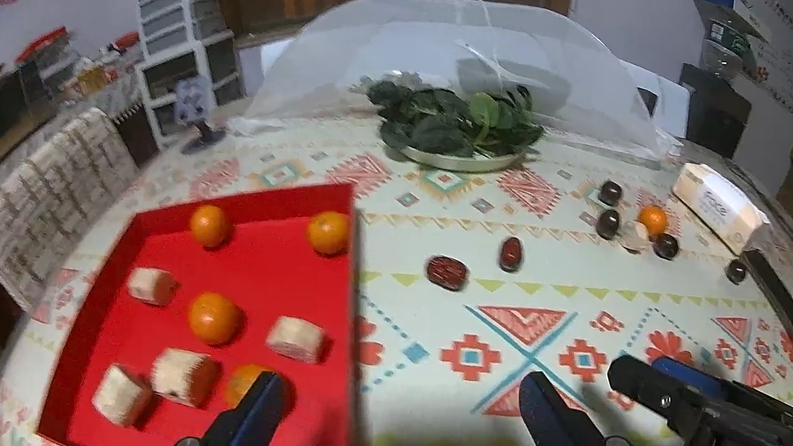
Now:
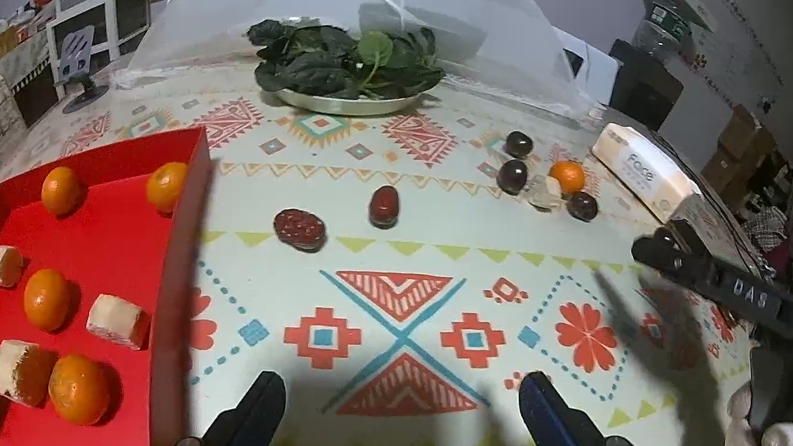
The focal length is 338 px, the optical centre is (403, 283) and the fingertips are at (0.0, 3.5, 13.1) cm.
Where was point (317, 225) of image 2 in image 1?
[463, 269]
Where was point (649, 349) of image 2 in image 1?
[721, 370]
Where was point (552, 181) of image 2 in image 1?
[640, 226]
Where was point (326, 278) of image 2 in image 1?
[470, 311]
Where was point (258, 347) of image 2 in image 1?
[420, 364]
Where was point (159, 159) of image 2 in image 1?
[312, 207]
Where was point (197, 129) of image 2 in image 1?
[347, 184]
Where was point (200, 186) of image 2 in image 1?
[354, 233]
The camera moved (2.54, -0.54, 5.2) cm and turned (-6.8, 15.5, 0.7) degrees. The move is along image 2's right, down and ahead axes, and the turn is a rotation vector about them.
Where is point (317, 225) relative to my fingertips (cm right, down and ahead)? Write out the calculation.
Match in image 1: (463, 269)
Lens distortion: too large to triangulate
Depth by eye ~ 18.2 cm
Right of the camera ~ -4.8 cm
Down from the camera ~ -3.2 cm
Offset = (right, down, depth) - fingertips = (-4.8, -3.2, 18.2) - (0.0, 3.5, 13.1) = (-4.8, -6.7, 5.1) cm
If I closed now, would that point be between the fingertips? no
